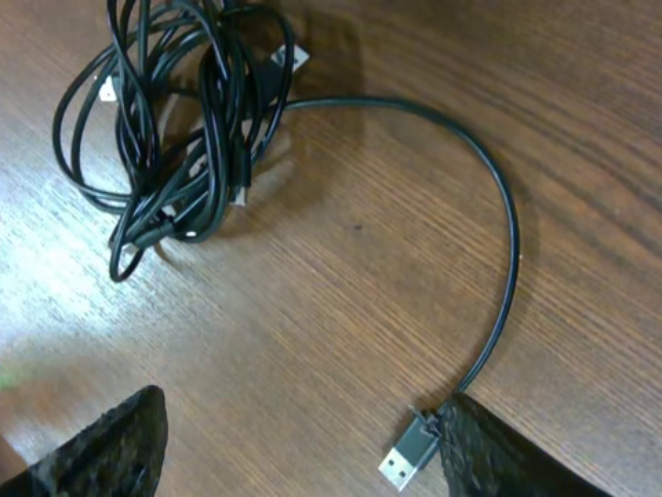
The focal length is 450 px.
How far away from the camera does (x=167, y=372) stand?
0.225 m

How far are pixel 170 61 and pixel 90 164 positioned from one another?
0.256ft

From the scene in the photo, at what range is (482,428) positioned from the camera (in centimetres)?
7.6

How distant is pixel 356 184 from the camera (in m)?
0.188

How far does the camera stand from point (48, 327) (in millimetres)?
252

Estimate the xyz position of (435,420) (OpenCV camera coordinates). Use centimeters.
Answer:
(4.1, 6.8, 18.1)

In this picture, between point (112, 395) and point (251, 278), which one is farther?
point (112, 395)

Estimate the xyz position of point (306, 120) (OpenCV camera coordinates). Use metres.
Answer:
(-0.011, -0.055, 0.194)

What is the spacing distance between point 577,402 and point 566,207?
0.070 meters

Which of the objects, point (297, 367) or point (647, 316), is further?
point (297, 367)

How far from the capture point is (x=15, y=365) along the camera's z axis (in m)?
0.263

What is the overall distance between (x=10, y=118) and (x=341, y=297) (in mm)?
229

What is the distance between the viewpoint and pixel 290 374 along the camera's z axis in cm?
20.2

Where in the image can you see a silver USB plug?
[407,456]

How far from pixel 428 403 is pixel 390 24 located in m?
0.153

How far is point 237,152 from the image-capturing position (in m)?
0.180

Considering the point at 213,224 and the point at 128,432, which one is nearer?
the point at 128,432

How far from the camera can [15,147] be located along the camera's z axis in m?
0.256
